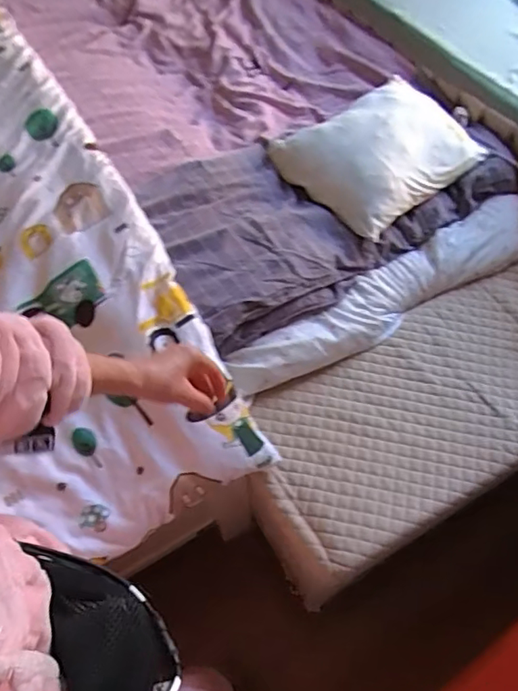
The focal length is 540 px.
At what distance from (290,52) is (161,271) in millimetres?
814

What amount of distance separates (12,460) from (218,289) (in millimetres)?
432

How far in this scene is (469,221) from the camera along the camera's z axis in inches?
46.02

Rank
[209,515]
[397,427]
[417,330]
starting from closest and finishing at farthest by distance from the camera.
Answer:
[397,427] < [417,330] < [209,515]

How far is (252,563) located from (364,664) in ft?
1.09

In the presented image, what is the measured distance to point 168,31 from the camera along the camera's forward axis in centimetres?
149.2

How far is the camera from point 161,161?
47.24 inches

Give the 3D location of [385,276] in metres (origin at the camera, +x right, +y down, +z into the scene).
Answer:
(0.259, -0.138, 1.112)

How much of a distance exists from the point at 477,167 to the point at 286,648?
112.4cm

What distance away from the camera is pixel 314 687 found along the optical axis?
3.563ft

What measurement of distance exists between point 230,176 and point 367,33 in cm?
65.3

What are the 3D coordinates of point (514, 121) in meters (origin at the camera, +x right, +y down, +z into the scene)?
(0.568, -0.492, 1.227)

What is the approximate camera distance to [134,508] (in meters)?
0.84

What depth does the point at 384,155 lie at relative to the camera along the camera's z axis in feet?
3.73

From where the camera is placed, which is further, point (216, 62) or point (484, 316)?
point (216, 62)

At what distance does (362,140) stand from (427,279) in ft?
1.03

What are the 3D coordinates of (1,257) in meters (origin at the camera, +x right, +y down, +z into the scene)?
(-0.469, -0.155, 1.051)

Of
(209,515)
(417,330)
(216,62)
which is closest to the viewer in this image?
(417,330)

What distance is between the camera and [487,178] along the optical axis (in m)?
1.18

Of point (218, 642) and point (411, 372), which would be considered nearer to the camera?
point (411, 372)

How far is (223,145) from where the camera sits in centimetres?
123.0

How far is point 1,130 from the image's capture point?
1.22m
